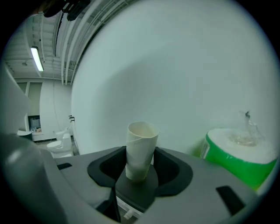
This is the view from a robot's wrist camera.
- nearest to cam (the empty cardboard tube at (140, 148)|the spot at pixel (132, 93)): the empty cardboard tube at (140, 148)
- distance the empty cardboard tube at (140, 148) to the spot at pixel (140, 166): 36 mm
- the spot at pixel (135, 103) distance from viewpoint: 147 mm
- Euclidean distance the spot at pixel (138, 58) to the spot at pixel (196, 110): 167 mm
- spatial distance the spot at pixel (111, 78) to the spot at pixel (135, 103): 130 mm
